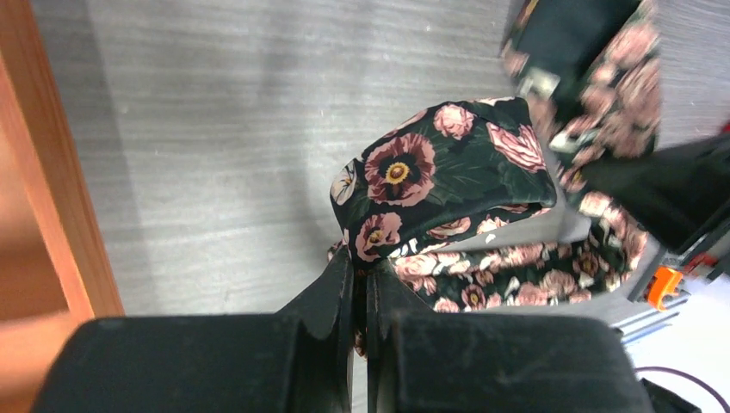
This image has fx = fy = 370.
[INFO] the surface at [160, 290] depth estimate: 20.7 centimeters
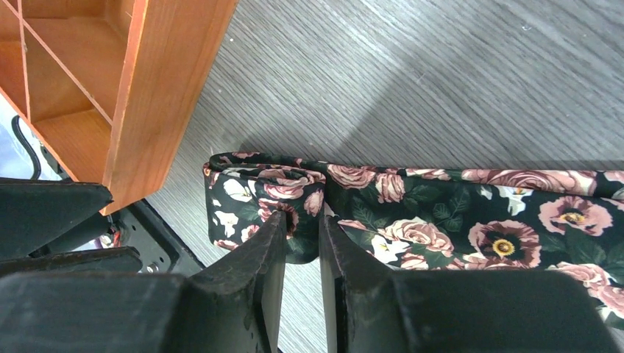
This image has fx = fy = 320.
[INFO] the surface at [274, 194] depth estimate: 14.2 centimeters
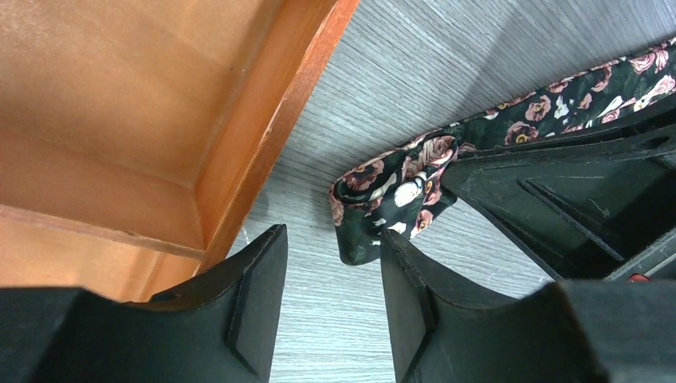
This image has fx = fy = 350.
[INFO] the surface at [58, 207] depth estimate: 8.0 centimeters
